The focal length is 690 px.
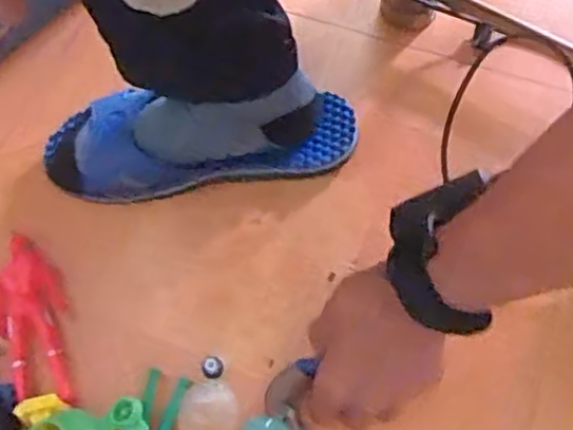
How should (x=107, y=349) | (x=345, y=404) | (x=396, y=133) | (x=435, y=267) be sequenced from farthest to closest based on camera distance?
(x=396, y=133), (x=107, y=349), (x=345, y=404), (x=435, y=267)

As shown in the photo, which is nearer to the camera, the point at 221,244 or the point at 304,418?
the point at 304,418

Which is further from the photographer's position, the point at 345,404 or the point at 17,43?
the point at 17,43

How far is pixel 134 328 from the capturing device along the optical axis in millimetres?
565

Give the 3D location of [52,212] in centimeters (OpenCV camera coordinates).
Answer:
(-20.5, -0.3, 61.6)

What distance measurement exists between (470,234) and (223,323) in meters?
0.26

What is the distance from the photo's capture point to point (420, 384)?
1.460 feet

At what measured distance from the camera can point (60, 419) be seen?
19.43 inches

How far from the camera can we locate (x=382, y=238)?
58.7 cm

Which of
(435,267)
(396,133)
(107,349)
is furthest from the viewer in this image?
(396,133)

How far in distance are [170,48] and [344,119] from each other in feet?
0.56

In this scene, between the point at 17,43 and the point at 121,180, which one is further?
the point at 17,43

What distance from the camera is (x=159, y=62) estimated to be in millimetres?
621

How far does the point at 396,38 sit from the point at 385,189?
156 millimetres

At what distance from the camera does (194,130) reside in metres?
0.61

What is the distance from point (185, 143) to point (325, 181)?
0.13 meters

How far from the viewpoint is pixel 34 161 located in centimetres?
63.0

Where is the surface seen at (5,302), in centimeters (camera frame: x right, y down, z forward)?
(-22.2, 6.8, 56.4)

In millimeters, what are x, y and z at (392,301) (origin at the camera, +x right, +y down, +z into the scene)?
(62, 50, 412)

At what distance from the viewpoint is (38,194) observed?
0.62 meters

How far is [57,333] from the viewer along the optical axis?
0.56m

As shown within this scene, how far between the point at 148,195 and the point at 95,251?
67mm
